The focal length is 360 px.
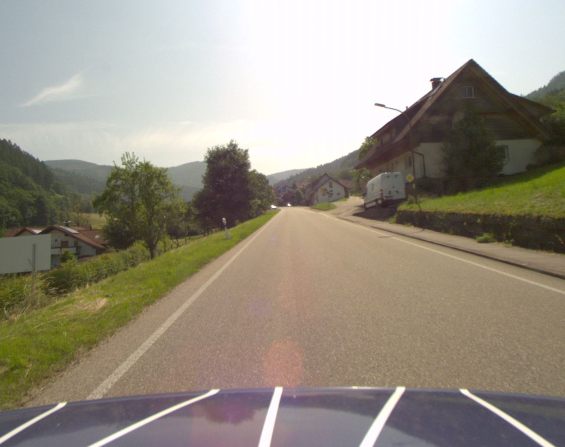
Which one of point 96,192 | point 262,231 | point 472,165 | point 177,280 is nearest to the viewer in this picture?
point 177,280

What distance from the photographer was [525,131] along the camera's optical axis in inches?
1224

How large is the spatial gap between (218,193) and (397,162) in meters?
20.9

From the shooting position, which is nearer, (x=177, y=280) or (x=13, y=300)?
(x=177, y=280)

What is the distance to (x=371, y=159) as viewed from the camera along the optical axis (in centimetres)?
3709

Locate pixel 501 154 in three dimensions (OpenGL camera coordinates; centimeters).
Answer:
(1710, 544, -2827)

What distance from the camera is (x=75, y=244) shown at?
174 feet

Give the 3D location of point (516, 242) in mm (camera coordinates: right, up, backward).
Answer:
(6713, -513, -10459)

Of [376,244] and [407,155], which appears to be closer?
[376,244]

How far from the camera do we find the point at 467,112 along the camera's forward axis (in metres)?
28.5

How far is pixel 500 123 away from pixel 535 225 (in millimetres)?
25799

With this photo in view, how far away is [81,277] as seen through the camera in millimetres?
23896

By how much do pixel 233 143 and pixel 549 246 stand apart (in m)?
40.4

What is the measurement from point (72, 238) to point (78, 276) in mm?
33703

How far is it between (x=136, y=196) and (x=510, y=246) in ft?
74.4

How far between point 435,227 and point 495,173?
1601 centimetres

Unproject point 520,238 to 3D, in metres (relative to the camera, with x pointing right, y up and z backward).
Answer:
(6.75, -0.41, -10.36)

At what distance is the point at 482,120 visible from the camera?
28.4 metres

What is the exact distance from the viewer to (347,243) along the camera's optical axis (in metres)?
15.0

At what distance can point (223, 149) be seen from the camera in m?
44.1

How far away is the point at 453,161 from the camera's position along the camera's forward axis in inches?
1142

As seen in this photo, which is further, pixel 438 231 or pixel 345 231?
pixel 345 231

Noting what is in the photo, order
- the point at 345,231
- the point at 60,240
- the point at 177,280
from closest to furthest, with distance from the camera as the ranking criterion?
the point at 177,280, the point at 345,231, the point at 60,240
